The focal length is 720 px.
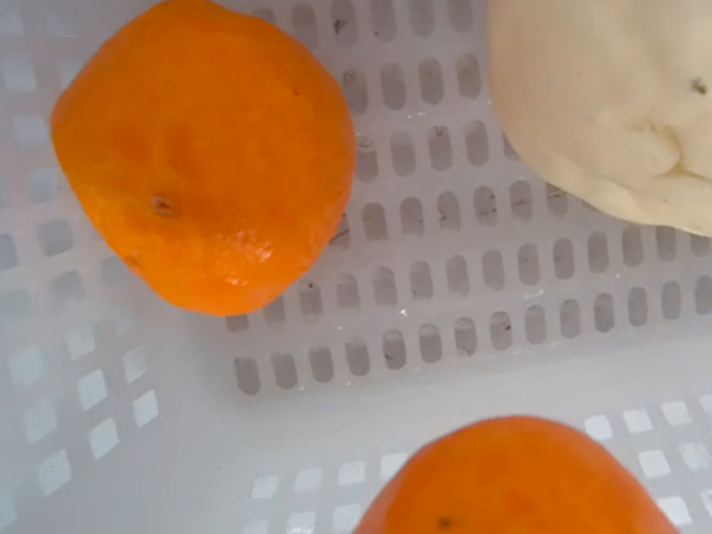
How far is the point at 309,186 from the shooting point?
153 mm

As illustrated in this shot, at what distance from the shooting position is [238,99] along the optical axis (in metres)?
0.147

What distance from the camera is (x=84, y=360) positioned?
0.581ft

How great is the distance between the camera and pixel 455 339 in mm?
198

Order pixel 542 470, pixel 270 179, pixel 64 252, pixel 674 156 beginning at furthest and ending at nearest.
pixel 64 252
pixel 270 179
pixel 674 156
pixel 542 470

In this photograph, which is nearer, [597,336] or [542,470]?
[542,470]

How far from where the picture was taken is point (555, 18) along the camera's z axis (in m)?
0.119

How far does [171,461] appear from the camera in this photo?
0.198 metres

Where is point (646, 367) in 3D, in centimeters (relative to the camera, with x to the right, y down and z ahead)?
(8.2, 2.7, 19.2)

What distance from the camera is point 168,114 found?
149 mm

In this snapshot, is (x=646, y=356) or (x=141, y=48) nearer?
(x=141, y=48)

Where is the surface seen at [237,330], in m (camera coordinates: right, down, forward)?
(-0.028, 0.015, 0.205)

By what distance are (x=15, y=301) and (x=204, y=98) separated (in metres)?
0.053

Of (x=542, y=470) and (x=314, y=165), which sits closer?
(x=542, y=470)

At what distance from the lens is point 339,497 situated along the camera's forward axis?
0.605 feet

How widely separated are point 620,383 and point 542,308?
0.098 ft

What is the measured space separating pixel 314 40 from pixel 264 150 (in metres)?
0.048

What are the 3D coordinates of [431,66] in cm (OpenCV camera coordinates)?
(2.0, -4.8, 18.3)

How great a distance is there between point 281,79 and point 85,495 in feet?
0.300

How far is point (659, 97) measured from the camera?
11.2cm

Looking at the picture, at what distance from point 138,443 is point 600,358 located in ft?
0.385

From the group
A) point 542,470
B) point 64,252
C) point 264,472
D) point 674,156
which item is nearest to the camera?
point 542,470

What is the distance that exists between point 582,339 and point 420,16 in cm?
9.2
